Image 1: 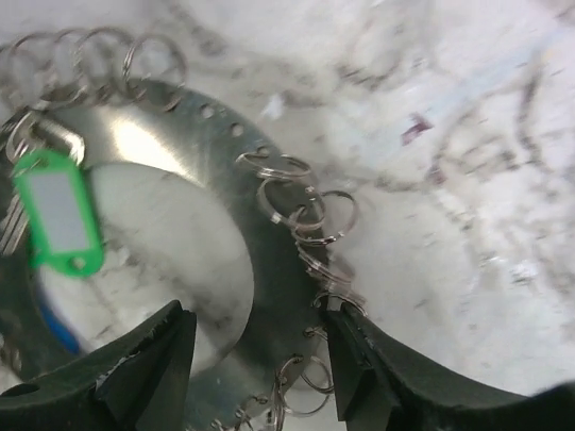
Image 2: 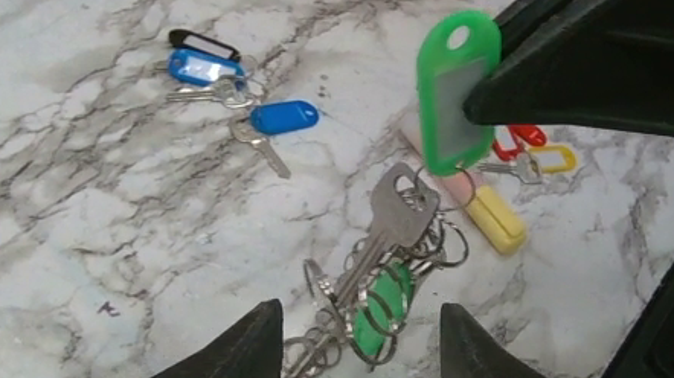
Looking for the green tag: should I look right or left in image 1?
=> Left
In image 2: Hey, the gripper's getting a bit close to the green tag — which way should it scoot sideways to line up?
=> Right
